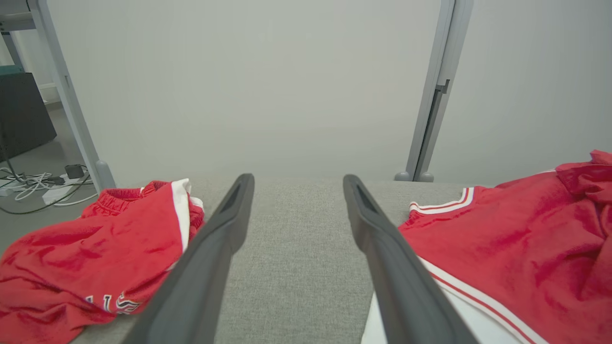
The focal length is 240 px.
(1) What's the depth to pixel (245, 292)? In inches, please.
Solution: 8.2 inches
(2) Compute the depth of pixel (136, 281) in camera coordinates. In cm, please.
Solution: 19.1 centimeters
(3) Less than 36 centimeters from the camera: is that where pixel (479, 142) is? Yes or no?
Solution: no
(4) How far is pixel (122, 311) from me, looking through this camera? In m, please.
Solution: 0.175 meters
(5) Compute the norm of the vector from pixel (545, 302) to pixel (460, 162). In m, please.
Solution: 0.553 meters
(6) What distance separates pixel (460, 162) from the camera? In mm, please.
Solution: 664 millimeters
